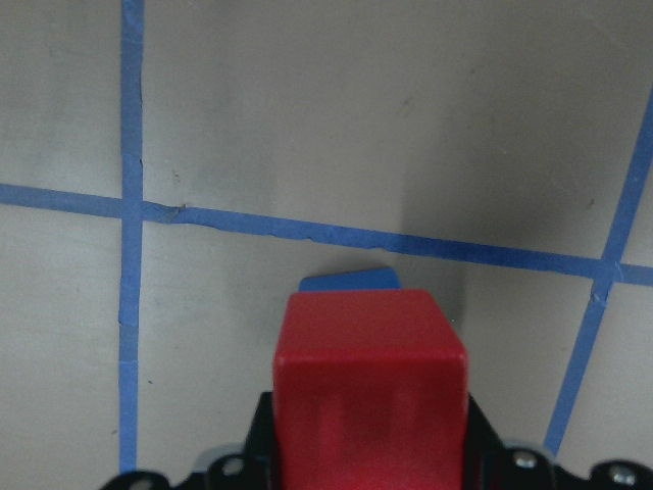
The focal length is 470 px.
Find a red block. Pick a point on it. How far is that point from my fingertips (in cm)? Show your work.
Where the fingertips would meet: pixel (363, 415), depth ≈ 16.0 cm
Red block: pixel (370, 362), depth ≈ 12.0 cm
Forward = object depth - fingertip depth = 12.0 - 16.0 = -4.0 cm
Right of the fingertips ≈ -0.1 cm
Down from the fingertips ≈ -2.8 cm
Total distance = sqrt(forward^2 + right^2 + down^2) = sqrt((-4.0)^2 + (-0.1)^2 + (-2.8)^2) = 4.9 cm
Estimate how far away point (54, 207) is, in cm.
23.1
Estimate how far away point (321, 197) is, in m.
0.229
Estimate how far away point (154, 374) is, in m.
0.257
